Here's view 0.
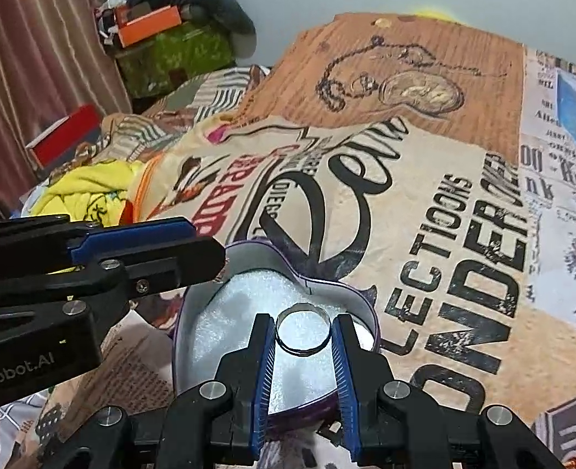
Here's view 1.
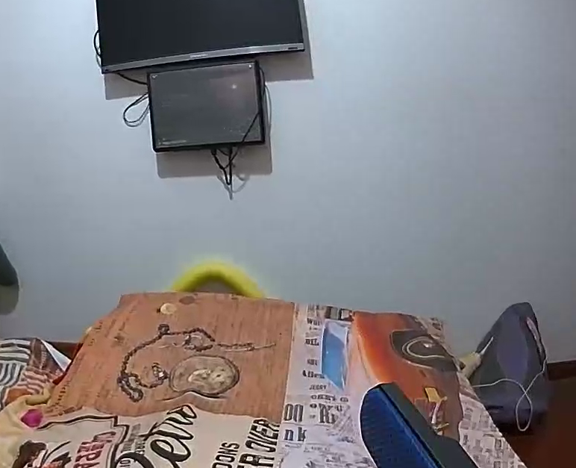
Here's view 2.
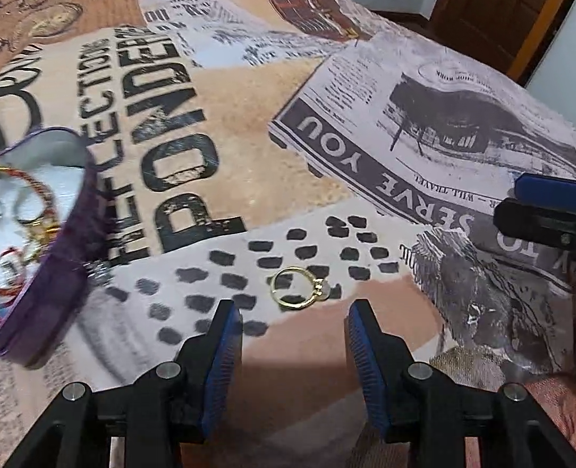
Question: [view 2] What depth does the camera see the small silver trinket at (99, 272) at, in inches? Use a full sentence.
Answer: Looking through the camera, the small silver trinket at (99, 272) is about 4.9 in away.

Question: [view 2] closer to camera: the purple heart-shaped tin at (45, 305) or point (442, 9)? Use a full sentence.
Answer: Comparing the purple heart-shaped tin at (45, 305) with point (442, 9), the nearer to the camera is the purple heart-shaped tin at (45, 305).

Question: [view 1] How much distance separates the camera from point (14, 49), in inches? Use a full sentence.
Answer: From the lens, point (14, 49) is about 61.2 in away.

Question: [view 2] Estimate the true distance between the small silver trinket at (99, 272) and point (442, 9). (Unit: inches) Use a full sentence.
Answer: In the real scene, the small silver trinket at (99, 272) and point (442, 9) are separated by 87.9 in, point to point.

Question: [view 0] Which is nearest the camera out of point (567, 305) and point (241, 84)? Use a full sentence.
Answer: Point (567, 305) and point (241, 84) differ in depth, and the closer of them is point (567, 305).

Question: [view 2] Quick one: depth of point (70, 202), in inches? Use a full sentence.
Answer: In camera coordinates, point (70, 202) has a depth of 4.4 in.

